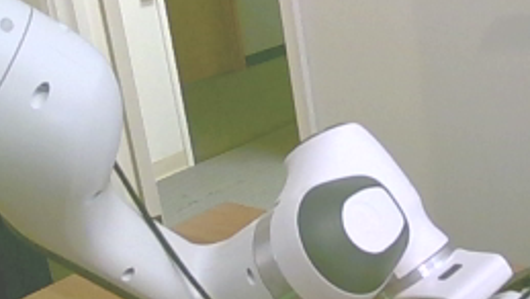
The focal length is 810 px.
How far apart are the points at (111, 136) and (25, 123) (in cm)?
5.6
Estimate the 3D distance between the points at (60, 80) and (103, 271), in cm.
16.7
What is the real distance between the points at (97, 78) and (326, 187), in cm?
18.3
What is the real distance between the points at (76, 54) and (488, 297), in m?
0.33
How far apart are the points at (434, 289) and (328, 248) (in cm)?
10.7
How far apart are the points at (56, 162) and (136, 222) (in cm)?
14.3
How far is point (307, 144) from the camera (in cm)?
63.9
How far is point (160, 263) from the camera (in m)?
0.58
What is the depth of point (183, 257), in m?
0.60
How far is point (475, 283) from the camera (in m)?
0.59
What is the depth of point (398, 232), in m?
0.58
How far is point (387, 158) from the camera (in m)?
0.65
